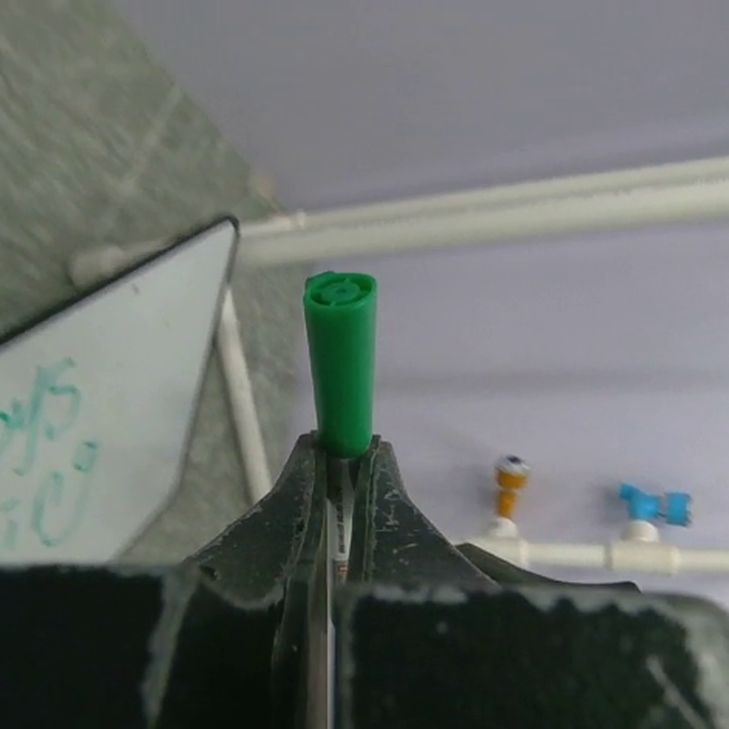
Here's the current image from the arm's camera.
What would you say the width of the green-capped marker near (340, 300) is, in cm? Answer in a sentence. Width-wise, the green-capped marker near (340, 300) comes in at 1.0 centimeters.
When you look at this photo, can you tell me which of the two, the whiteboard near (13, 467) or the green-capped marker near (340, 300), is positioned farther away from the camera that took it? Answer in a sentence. Between the whiteboard near (13, 467) and the green-capped marker near (340, 300), the object deeper in the scene is the whiteboard.
